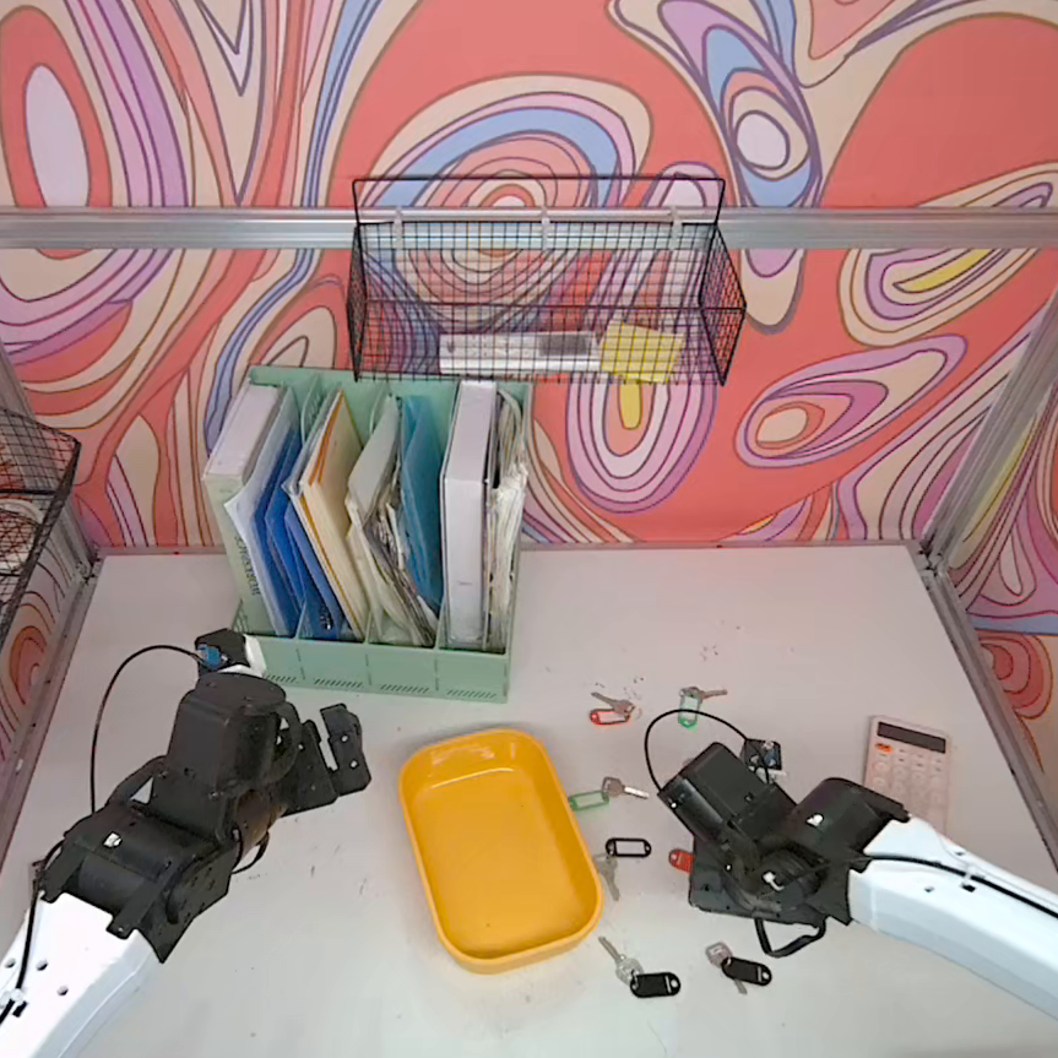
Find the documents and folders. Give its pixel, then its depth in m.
(353, 519), 0.947 m
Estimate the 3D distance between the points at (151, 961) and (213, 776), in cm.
10.7
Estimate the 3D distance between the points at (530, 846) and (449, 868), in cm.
8.8
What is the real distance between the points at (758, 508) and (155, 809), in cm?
93.3
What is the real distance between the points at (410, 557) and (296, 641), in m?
0.16
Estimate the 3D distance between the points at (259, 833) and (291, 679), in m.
0.49
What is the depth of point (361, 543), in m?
0.97
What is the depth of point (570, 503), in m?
1.22
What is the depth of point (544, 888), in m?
0.91
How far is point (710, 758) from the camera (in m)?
0.66
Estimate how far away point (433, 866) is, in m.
0.94
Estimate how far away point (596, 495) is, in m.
1.21
